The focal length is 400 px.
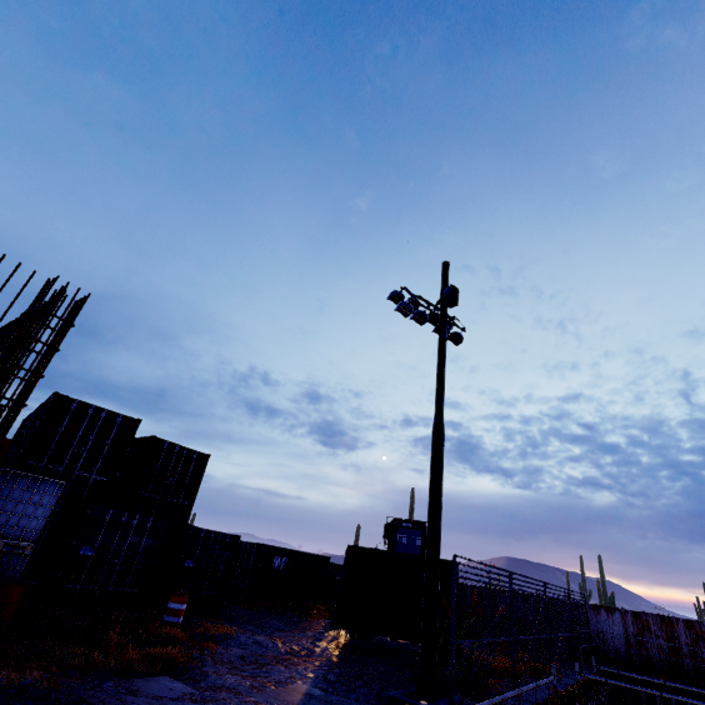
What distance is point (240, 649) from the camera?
1062cm

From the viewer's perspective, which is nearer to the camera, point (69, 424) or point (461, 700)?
point (461, 700)

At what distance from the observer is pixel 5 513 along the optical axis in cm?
833

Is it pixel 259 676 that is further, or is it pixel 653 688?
pixel 653 688

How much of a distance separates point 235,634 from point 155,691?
5904 millimetres

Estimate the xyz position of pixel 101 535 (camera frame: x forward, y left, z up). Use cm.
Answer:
(1134, 687, -501)

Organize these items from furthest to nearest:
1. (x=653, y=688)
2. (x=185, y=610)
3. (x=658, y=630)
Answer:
(x=658, y=630)
(x=653, y=688)
(x=185, y=610)

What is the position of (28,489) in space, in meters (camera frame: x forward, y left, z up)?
(8.66, 6.80, -2.86)

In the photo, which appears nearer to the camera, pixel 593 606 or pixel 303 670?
pixel 303 670

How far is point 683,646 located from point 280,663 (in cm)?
1769

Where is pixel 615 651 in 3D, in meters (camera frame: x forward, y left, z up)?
(19.41, -12.56, -14.22)

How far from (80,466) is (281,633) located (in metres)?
8.43

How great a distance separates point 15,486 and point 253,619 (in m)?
10.4

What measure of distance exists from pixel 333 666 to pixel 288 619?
8213 mm

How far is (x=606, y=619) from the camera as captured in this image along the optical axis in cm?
2009

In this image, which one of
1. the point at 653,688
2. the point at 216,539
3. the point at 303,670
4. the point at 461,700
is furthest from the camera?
the point at 653,688

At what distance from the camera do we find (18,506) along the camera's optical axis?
27.9 ft

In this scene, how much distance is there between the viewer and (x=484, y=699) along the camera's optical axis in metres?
8.80

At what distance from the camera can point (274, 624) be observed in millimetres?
15524

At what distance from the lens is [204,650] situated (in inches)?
382

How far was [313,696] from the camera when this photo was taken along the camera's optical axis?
24.4 ft

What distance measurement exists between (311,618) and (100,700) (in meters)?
13.9

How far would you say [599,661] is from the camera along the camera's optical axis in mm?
18953
